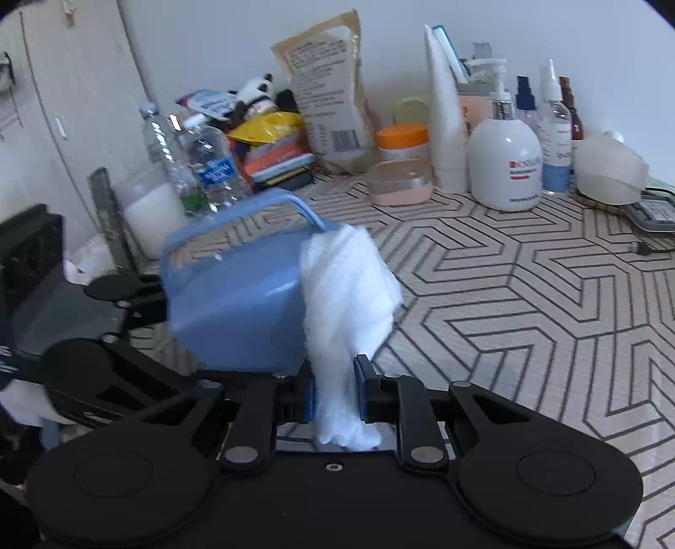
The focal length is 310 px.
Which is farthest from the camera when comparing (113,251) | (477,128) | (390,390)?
(113,251)

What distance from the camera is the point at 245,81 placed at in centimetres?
56.3

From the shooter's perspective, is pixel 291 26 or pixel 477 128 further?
pixel 291 26

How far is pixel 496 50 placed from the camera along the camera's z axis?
0.28 m

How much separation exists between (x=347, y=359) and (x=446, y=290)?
0.11m

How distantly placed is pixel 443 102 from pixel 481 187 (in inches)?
3.44

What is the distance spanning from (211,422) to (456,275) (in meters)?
0.19

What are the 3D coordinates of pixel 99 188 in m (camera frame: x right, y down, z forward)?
(-0.305, -0.138, 0.309)

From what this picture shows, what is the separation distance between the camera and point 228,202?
0.42 m

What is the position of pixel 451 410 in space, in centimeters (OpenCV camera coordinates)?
(3.6, 3.5, 8.7)

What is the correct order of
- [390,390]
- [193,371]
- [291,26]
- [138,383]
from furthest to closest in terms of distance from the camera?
[291,26] → [193,371] → [138,383] → [390,390]

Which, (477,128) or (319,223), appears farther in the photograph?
(477,128)

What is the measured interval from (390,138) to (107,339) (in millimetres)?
341

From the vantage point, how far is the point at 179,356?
0.23 m

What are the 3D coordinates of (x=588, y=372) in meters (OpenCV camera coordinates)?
(0.135, 0.042, 0.122)

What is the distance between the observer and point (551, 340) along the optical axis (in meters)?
0.15

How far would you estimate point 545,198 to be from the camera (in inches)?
9.97

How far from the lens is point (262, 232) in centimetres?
35.0

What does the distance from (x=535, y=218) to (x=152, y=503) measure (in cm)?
30.6

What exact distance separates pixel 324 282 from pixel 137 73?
1.16 metres

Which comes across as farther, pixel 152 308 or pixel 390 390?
pixel 152 308

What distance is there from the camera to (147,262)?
1.291 feet

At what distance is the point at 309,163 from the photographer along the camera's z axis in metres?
0.43
